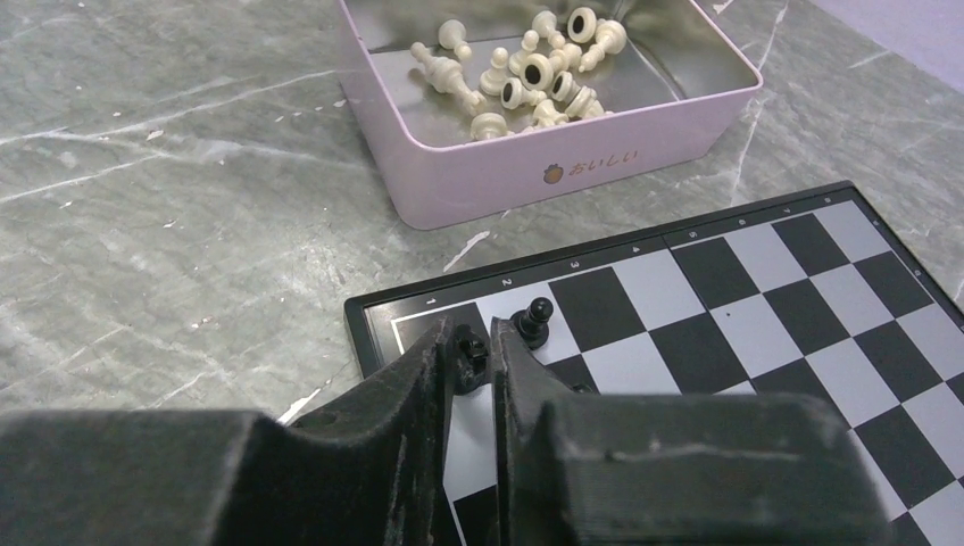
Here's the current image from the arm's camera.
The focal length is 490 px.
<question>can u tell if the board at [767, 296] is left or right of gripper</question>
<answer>right</answer>
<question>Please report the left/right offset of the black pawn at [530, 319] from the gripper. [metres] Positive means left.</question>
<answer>-0.020</answer>
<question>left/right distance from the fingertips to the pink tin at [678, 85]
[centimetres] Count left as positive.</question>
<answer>-11.8</answer>
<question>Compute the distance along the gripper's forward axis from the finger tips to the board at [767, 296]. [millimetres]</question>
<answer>52</answer>
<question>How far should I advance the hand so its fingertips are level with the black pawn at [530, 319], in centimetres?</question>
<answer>1.8</answer>
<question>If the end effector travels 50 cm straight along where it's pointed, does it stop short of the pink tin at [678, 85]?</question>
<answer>No.</answer>
